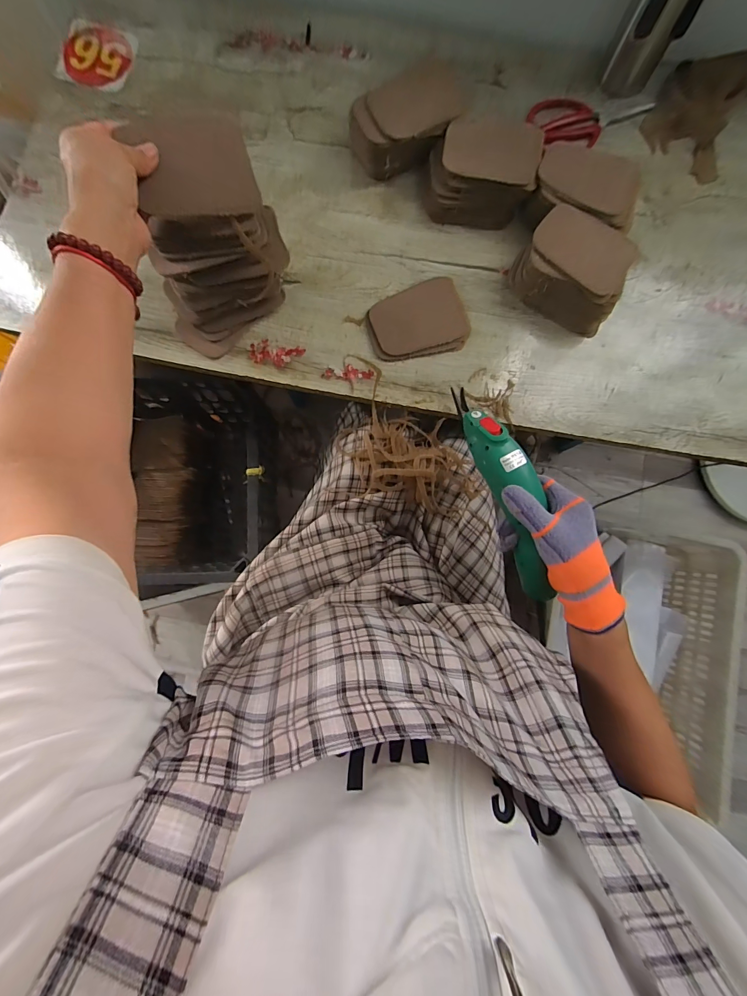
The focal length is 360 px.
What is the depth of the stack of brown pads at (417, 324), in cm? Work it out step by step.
Edge pixels: (369, 338), (464, 308)
Physical size across the line of sight: about 13.2 cm
Size in pixels = sqrt((464 - 369)^2 + (338 - 308)^2) = 100 px
Distance = focal length * physical size / size in pixels = 360 * 13.2 / 100 = 47.5 cm
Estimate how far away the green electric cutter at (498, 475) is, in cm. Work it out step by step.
Edge pixels: (462, 388), (543, 603)
Physical size across the line of sight: about 24.0 cm
Size in pixels = sqrt((543 - 462)^2 + (603 - 388)^2) = 230 px
Distance = focal length * physical size / size in pixels = 360 * 24.0 / 230 = 37.6 cm
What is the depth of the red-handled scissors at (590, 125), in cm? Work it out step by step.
Edge pixels: (530, 108), (652, 110)
Physical size across the line of sight: about 17.9 cm
Size in pixels = sqrt((652 - 530)^2 + (110 - 108)^2) = 122 px
Distance = focal length * physical size / size in pixels = 360 * 17.9 / 122 = 52.8 cm
